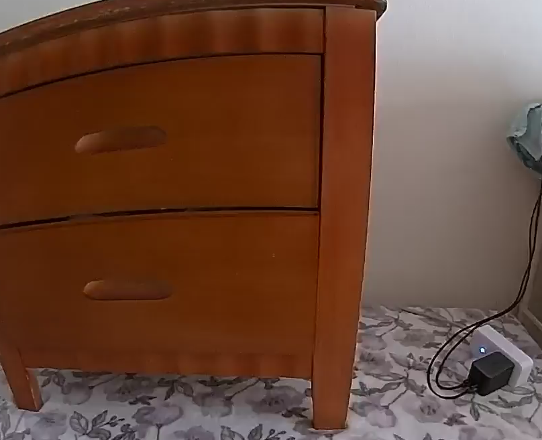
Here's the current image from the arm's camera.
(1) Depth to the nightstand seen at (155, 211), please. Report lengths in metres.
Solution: The nightstand seen at (155, 211) sits about 0.401 metres away.
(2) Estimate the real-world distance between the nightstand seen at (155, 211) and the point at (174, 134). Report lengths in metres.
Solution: That's roughly 0.079 metres.
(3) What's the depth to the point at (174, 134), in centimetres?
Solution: Close to 37.8 centimetres.
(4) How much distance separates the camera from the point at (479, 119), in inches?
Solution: 27.4 inches from the camera.
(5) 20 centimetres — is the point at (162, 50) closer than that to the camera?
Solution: no
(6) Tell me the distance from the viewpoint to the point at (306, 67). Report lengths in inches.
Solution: 14.0 inches from the camera.
